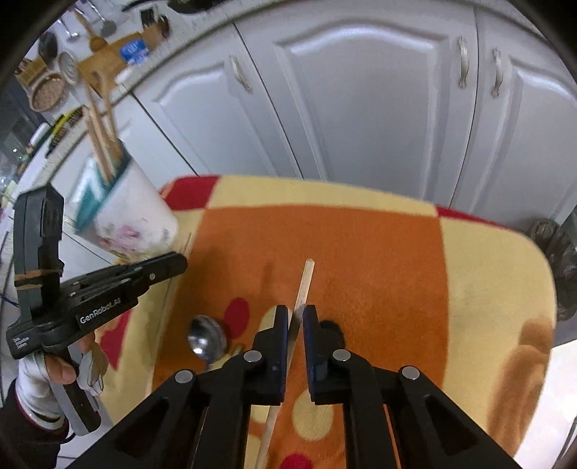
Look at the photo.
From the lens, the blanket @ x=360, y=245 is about 17.7 cm away.
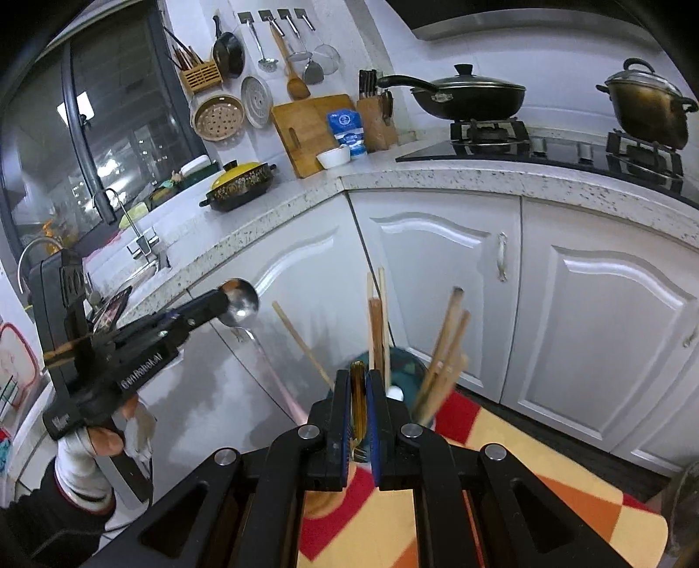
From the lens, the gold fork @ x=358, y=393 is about 11.8 cm away.
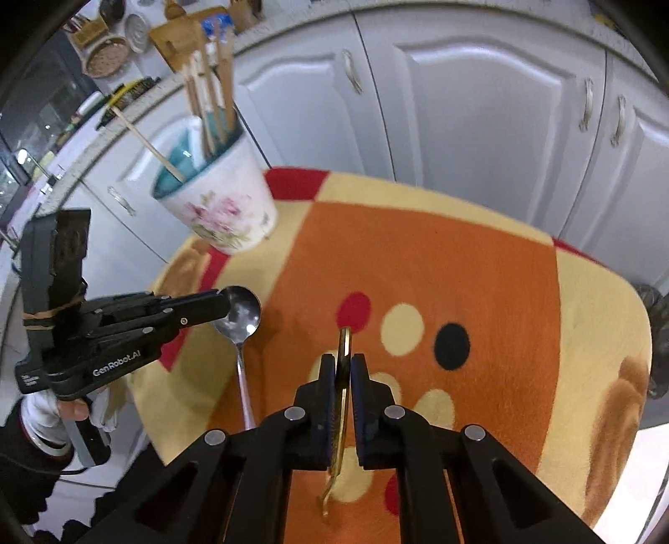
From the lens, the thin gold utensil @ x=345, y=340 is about 12.3 cm away.
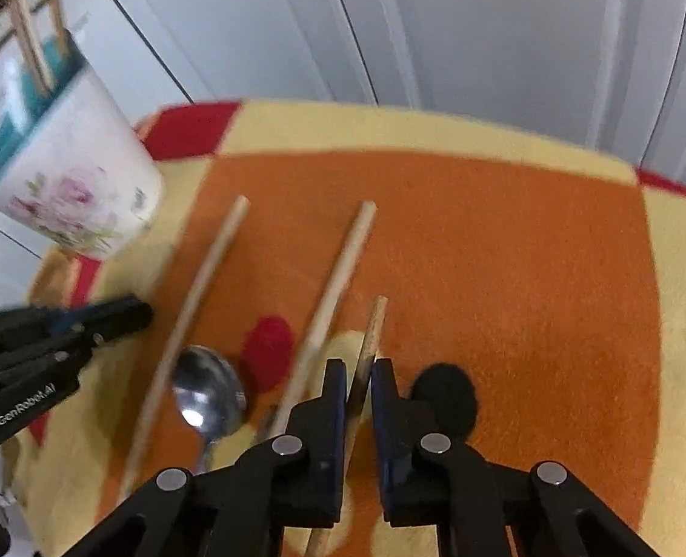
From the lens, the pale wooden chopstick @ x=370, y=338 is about 14.7 cm away.
